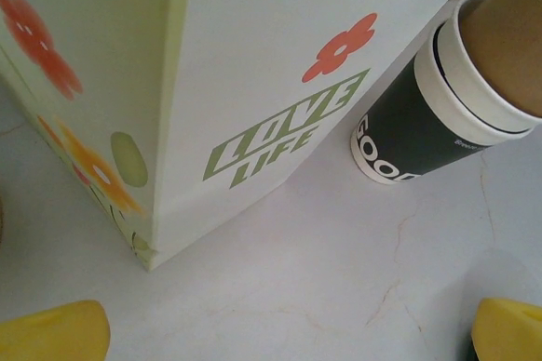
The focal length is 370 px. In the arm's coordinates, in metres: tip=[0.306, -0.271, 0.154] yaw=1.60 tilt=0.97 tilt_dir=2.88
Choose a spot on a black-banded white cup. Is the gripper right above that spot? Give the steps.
Black-banded white cup: pixel (418, 132)
Spot straight below the gripper: (198, 344)
Error right in the picture ≈ 0.113 m
Error up in the picture ≈ 0.120 m
Picture right, in the arm's axes = (cos(yaw), sin(yaw)) = (cos(1.60), sin(1.60)) = (-0.029, 1.000)
Picture up, in the arm's axes = (-sin(yaw), cos(yaw)) = (-1.000, -0.029)
Move = error right × picture right + error up × picture up = 0.113 × (-0.029, 1.000) + 0.120 × (-1.000, -0.029) = (-0.123, 0.110) m
Goal = tip + move = (0.306, -0.271) + (-0.123, 0.110) = (0.183, -0.161) m
Distance to move = √((-0.123)² + 0.110²) = 0.165 m
Lined up (within 0.02 m)? 0.165 ≥ 0.02, so no
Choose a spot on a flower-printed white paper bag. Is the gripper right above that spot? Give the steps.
Flower-printed white paper bag: pixel (237, 73)
Spot straight below the gripper: (198, 344)
Error right in the picture ≈ -0.025 m (measured in the arm's xy plane; from this camera angle, the point appears right of the landing spot)
Error up in the picture ≈ 0.043 m
Picture right, in the arm's axes = (cos(yaw), sin(yaw)) = (cos(1.60), sin(1.60)) = (-0.029, 1.000)
Picture up, in the arm's axes = (-sin(yaw), cos(yaw)) = (-1.000, -0.029)
Move = error right × picture right + error up × picture up = -0.025 × (-0.029, 1.000) + 0.043 × (-1.000, -0.029) = (-0.042, -0.026) m
Goal = tip + move = (0.306, -0.271) + (-0.042, -0.026) = (0.264, -0.297) m
Distance to move = √((-0.042)² + (-0.026)²) = 0.049 m
Lined up (within 0.02 m)? 0.049 ≥ 0.02, so no
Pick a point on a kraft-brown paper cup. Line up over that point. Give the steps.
Kraft-brown paper cup: pixel (525, 44)
Spot straight below the gripper: (198, 344)
Error right in the picture ≈ 0.111 m
Error up in the picture ≈ 0.119 m
Picture right, in the arm's axes = (cos(yaw), sin(yaw)) = (cos(1.60), sin(1.60)) = (-0.029, 1.000)
Picture up, in the arm's axes = (-sin(yaw), cos(yaw)) = (-1.000, -0.029)
Move = error right × picture right + error up × picture up = 0.111 × (-0.029, 1.000) + 0.119 × (-1.000, -0.029) = (-0.122, 0.108) m
Goal = tip + move = (0.306, -0.271) + (-0.122, 0.108) = (0.184, -0.163) m
Distance to move = √((-0.122)² + 0.108²) = 0.163 m
Lined up to begin with (within 0.02 m)? 0.163 ≥ 0.02, so no
